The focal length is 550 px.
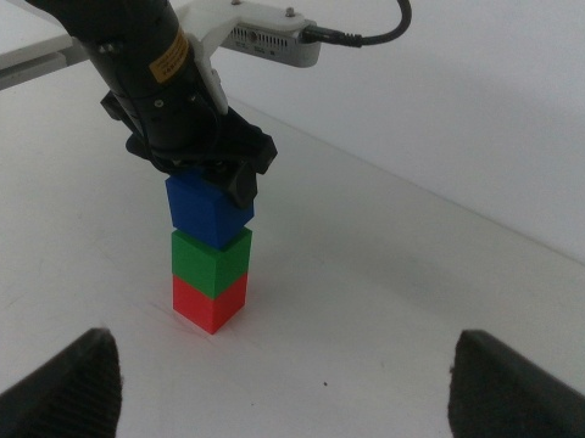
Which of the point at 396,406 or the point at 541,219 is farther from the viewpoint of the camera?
the point at 541,219

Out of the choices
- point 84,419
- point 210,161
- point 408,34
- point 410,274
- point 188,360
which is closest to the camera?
point 84,419

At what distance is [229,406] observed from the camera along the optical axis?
0.460 meters

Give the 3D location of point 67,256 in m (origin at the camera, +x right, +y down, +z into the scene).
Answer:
(-0.234, 0.039, 0.560)

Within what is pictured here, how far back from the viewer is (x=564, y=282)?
65.7 cm

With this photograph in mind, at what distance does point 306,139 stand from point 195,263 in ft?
1.311

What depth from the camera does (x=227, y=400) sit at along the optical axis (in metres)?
0.463

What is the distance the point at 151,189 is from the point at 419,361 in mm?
367

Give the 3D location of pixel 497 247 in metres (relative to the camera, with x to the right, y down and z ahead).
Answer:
(0.247, 0.035, 0.688)

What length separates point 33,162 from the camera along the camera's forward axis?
67.0 cm

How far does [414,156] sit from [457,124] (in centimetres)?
7.4

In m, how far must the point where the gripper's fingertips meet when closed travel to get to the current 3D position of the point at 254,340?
0.408

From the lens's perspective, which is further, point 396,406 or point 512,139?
point 512,139

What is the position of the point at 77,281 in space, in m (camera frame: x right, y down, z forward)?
(-0.214, 0.063, 0.536)

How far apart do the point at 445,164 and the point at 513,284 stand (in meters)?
0.176

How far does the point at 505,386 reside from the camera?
0.100 m

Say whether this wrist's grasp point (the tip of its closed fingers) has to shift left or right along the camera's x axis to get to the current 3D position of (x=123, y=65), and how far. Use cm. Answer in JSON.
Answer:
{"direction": "left", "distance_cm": 8.8}

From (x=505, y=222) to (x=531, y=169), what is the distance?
0.264ft

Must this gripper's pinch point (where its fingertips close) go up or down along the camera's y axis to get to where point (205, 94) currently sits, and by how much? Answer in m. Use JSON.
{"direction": "up", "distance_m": 0.109}

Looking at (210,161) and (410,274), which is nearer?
(210,161)

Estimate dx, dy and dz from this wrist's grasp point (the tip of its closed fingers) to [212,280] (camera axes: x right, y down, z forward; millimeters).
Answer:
(-67, 20, 350)

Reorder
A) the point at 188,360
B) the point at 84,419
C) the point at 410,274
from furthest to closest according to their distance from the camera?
the point at 410,274
the point at 188,360
the point at 84,419

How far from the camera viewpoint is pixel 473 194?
729 mm

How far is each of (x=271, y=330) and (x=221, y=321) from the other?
0.162 ft

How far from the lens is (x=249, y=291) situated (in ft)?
1.851

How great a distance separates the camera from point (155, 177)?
689 mm

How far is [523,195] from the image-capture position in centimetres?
69.2
